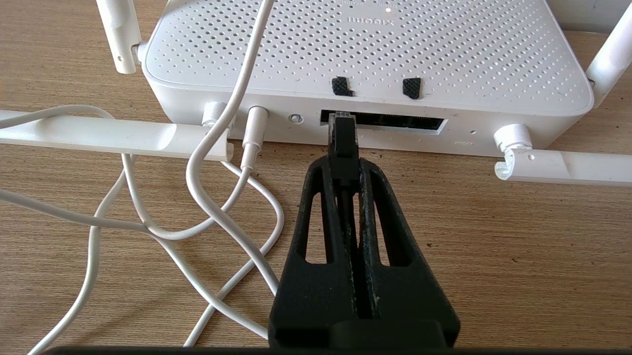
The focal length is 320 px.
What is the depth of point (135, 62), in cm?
15.7
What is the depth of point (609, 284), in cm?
13.2
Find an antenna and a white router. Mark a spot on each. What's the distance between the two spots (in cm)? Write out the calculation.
Antenna: at (121, 33), depth ≈ 14.4 cm
White router: at (453, 73), depth ≈ 14.2 cm
Offset in the image plane ≈ 15.1 cm
Depth offset = 14.4 − 14.2 = 0.2 cm
Straight-line distance = √(offset in the image plane² + depth offset²) = √(15.1² + 0.2²) = 15.1 cm
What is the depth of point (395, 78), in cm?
13.9
